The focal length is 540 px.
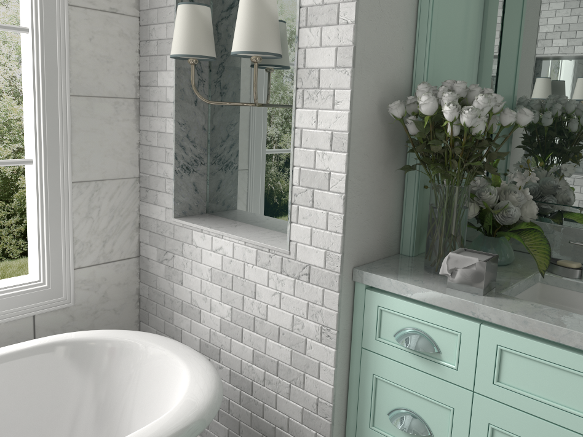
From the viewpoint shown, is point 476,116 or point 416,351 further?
point 416,351

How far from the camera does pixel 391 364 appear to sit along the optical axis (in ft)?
5.95

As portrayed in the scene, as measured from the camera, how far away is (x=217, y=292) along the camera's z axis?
2.27m

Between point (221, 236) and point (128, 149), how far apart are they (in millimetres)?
676

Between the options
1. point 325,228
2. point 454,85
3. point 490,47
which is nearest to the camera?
point 454,85

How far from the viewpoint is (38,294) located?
7.61ft

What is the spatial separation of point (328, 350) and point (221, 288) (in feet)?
1.89

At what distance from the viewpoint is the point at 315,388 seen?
1957 mm

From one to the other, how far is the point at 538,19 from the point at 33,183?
6.91 feet

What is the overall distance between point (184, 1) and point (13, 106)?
5572mm

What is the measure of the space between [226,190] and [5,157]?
5.63 m

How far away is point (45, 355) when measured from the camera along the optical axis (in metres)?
2.07

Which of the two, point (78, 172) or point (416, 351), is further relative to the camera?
point (78, 172)

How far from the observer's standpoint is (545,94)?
2.05 metres

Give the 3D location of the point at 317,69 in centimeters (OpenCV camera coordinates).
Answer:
(9, -49, 178)

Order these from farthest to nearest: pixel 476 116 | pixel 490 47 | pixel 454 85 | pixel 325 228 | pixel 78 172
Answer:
1. pixel 78 172
2. pixel 490 47
3. pixel 325 228
4. pixel 454 85
5. pixel 476 116

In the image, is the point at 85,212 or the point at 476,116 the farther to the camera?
the point at 85,212

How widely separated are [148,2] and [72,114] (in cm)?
59

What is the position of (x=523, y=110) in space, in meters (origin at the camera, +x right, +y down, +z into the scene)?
(0.75, -0.35, 1.73)

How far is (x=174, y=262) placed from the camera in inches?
96.9

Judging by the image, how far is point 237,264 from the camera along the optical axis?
2168 mm

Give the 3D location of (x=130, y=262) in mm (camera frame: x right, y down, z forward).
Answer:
(-767, 210, 2624)

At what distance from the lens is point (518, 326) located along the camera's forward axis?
150 centimetres
